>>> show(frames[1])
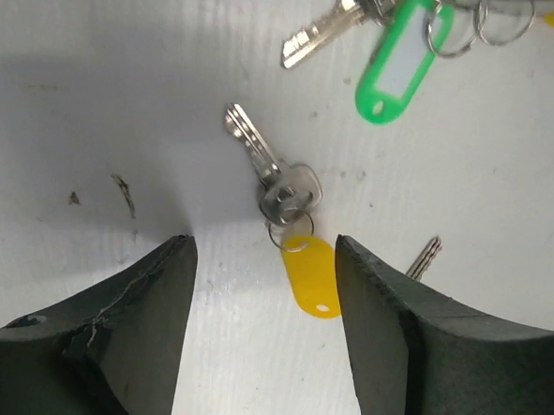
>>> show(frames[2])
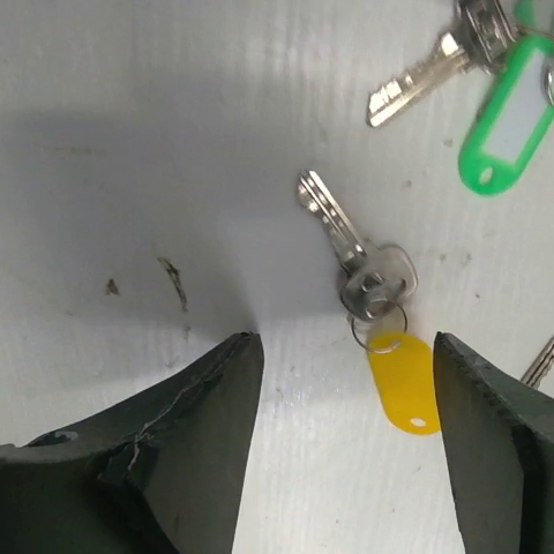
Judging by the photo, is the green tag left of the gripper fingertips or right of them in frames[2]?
right
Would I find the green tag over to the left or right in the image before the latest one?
right
